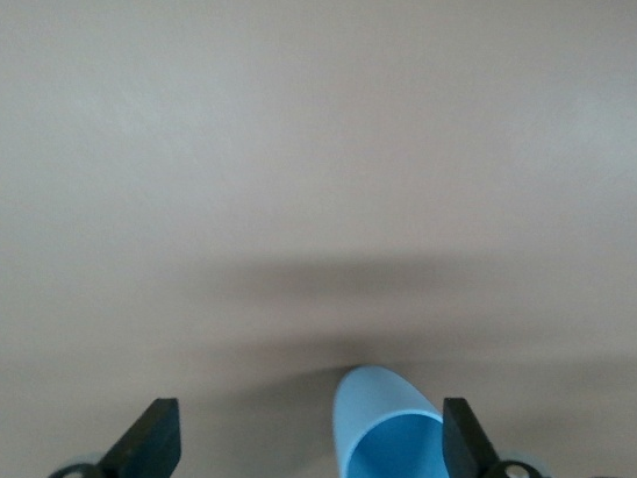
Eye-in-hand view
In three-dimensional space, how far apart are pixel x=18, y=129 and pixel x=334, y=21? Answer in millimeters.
227 mm.

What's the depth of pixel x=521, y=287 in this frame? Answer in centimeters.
36.1 cm.

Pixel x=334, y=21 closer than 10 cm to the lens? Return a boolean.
False

